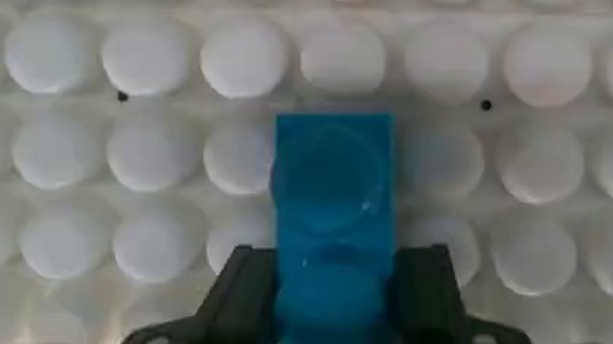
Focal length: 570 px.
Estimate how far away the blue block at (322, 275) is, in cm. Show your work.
Physical size: about 2.6 cm
Edges: (277, 275), (391, 275)
Size in the image = 391 - 277 = 114 px
Depth = focal length * physical size / size in the image = 570 * 2.6 / 114 = 13.0 cm
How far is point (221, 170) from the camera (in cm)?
18.0
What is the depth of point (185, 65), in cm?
17.7
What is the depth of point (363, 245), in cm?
13.0
